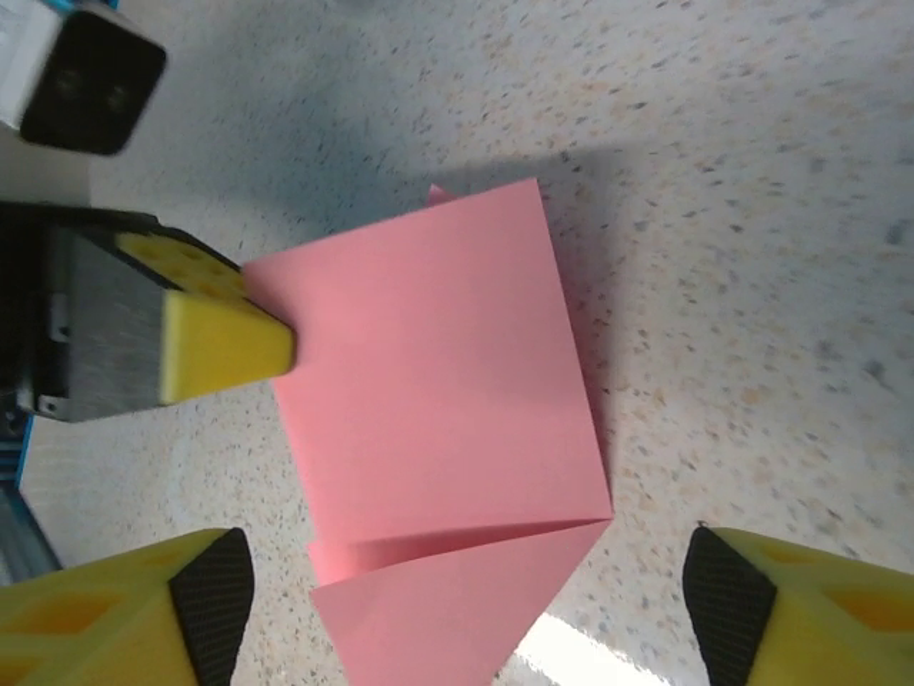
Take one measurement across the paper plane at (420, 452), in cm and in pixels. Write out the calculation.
Real size: about 9.6 cm
Opposite edges: (301, 481), (590, 412)
Size in pixels = sqrt((590 - 301)^2 + (481 - 412)^2) = 297 px
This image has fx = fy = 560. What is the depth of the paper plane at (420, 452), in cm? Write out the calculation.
Depth = focal length * real size / size in pixels = 560 * 9.6 / 297 = 18.1 cm
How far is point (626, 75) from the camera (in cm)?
17.8
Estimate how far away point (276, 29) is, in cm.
34.2
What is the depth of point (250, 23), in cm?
36.9
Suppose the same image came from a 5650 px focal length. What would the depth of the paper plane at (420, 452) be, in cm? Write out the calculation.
Depth = focal length * real size / size in pixels = 5650 * 9.6 / 297 = 182.6 cm
